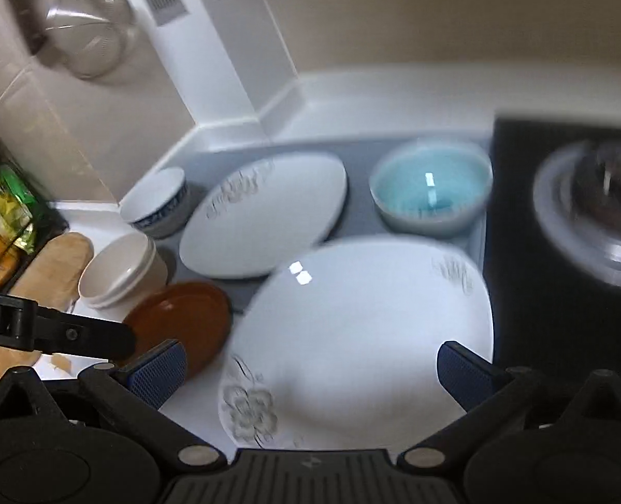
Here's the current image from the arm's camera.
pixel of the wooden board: (62, 263)
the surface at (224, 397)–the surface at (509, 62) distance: 586 mm.
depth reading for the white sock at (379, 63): Not in frame.
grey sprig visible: Yep.
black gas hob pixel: (611, 278)
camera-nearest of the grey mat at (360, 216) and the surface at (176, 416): The surface at (176, 416).
